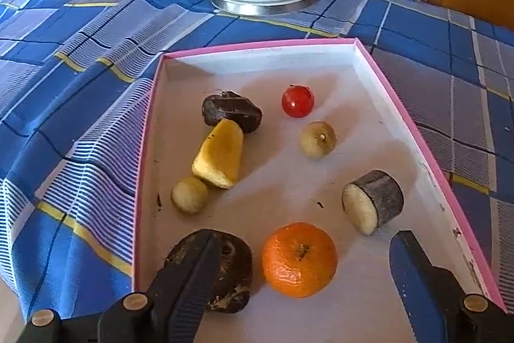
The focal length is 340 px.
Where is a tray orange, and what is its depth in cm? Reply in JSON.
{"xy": [299, 260], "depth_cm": 15.2}
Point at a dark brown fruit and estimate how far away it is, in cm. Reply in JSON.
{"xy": [231, 274], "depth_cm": 15.6}
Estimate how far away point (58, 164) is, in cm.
22.0
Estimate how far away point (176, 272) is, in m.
0.08
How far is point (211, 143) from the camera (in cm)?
19.7
